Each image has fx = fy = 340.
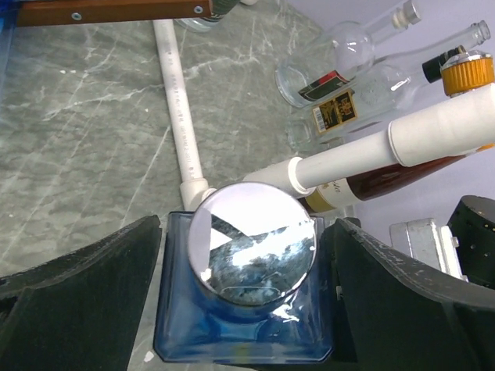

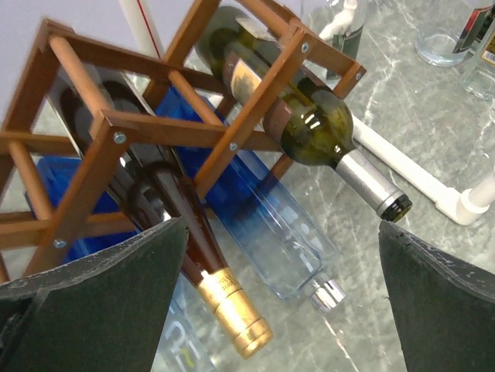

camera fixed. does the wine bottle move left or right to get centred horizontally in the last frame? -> right
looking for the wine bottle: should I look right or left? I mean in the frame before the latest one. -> right
